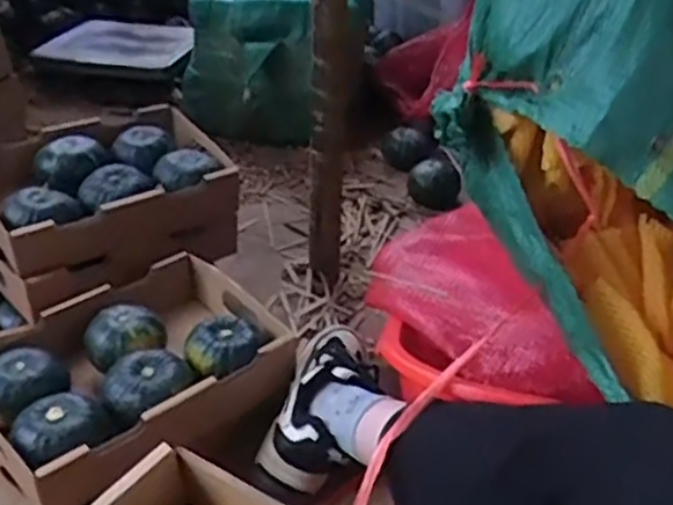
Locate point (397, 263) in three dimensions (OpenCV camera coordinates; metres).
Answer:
(0.085, 0.015, 1.059)

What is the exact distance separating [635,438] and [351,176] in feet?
3.28

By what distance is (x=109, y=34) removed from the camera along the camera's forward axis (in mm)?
1819

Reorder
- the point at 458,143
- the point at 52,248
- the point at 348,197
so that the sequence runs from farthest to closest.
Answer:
the point at 348,197, the point at 52,248, the point at 458,143

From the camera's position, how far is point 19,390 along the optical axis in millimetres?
777

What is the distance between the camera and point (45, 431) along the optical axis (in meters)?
0.73

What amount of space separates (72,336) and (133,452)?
18.8cm

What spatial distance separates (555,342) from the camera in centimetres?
79.7

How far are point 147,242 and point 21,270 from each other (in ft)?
0.52

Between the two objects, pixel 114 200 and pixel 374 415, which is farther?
pixel 114 200

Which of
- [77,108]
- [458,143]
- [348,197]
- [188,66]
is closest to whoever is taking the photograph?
[458,143]

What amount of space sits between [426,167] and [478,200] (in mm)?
569

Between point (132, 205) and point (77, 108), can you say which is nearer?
point (132, 205)

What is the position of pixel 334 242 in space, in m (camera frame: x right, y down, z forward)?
(-0.003, -0.014, 1.107)

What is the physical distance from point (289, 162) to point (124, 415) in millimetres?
784

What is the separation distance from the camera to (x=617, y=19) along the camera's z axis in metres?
0.62

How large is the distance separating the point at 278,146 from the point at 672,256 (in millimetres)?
935

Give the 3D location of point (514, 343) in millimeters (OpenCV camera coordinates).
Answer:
(195, 99, 838)

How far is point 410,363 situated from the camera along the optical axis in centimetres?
77.4

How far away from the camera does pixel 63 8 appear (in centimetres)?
188.2

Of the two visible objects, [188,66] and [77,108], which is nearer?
[188,66]

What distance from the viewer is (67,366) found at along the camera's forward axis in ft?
2.83

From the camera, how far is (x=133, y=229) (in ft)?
3.24
